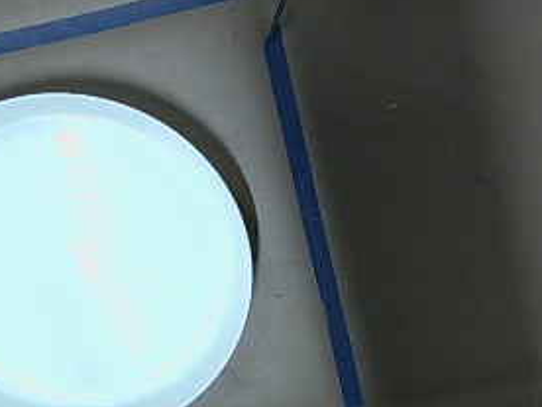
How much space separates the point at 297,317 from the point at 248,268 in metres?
0.041

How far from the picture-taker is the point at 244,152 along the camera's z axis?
17.80 inches

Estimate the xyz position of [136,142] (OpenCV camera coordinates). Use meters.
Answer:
(-0.066, -0.030, 0.444)

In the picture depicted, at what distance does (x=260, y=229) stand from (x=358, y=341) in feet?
0.265

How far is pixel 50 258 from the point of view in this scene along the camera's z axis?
464 millimetres

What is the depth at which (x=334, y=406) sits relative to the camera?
495 millimetres

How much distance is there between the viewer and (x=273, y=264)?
0.470m

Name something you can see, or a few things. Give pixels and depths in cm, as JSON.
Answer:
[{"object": "white plate", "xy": [67, 264], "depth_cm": 46.5}]

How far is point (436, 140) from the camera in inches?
17.74

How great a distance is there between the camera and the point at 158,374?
0.484m

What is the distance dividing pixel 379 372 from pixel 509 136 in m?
0.142

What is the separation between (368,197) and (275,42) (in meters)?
0.091

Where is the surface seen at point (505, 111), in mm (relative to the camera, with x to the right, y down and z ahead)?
(115, -46, 446)

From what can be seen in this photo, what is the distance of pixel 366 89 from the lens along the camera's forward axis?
0.443 m

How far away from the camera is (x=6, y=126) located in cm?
44.2
